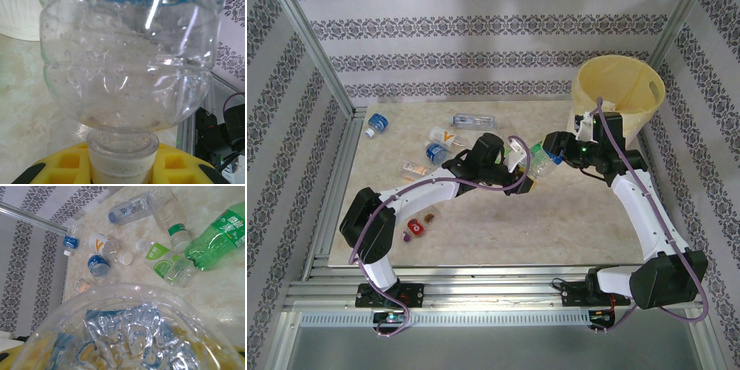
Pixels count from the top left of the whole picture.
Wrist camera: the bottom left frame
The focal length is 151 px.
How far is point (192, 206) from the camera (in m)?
0.35
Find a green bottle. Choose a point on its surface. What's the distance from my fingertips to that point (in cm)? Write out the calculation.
Where the fingertips would meet: pixel (123, 336), depth ≈ 9.3 cm
Green bottle: pixel (218, 235), depth ≈ 24.6 cm
Ahead = object depth - fingertip depth = 24.6 - 9.3 = 15.3 cm
Right of the fingertips ≈ 15.7 cm
Down from the fingertips ≈ -10.7 cm
Straight-line distance = sqrt(ahead^2 + right^2 + down^2) = sqrt(15.3^2 + 15.7^2 + (-10.7)^2) = 24.4 cm
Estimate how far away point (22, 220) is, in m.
0.74
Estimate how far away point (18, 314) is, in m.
0.70
